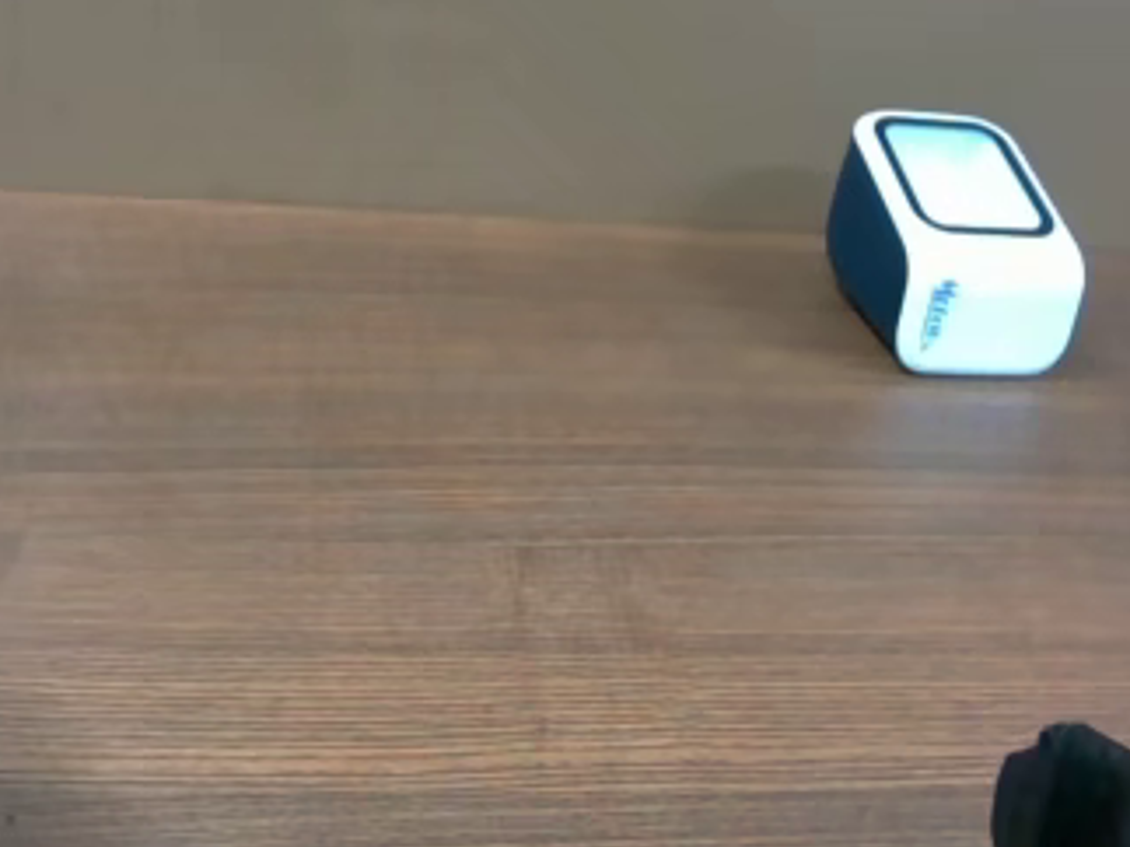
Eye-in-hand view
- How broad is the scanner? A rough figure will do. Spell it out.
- five inches
